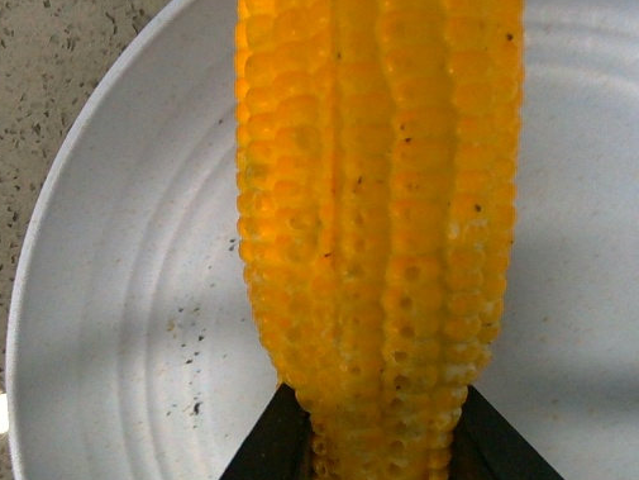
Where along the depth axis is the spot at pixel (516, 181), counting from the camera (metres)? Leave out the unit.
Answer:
0.110
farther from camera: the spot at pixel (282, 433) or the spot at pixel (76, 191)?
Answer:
spot at pixel (76, 191)
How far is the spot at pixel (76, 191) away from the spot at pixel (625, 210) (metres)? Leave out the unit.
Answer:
0.116
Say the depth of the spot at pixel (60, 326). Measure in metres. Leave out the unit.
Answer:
0.113
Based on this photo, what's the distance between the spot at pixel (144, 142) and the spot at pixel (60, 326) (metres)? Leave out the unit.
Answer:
0.046
